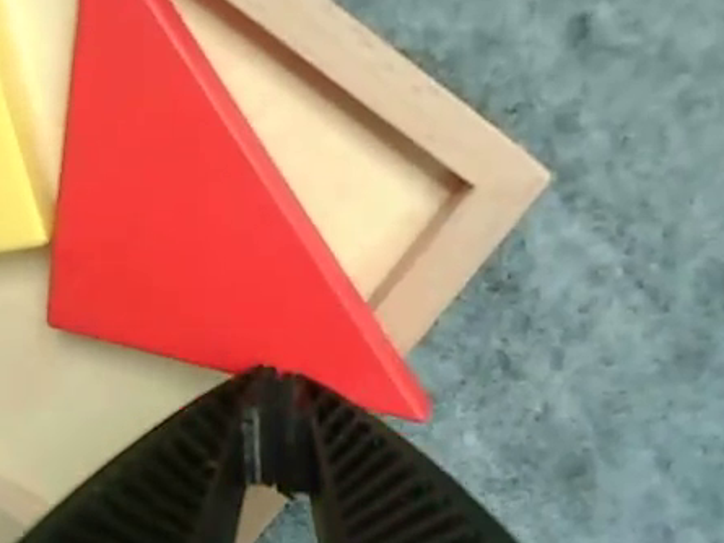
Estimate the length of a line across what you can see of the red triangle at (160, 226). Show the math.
True span ≈ 4.6 cm
Opposite edges: (49, 299), (268, 158)
Apparent span = √((268 - 49)² + (299 - 158)²) = 260 px
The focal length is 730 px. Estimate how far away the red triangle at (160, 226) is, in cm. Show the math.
Depth = focal length × true span / apparent span = 730 × 4.6 / 260 = 12.9 cm
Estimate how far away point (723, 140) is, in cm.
12.7
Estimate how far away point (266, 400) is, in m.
0.114
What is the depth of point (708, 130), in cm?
12.6
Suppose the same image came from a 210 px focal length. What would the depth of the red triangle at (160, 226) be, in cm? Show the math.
Depth = focal length × true span / apparent span = 210 × 4.6 / 260 = 3.7 cm
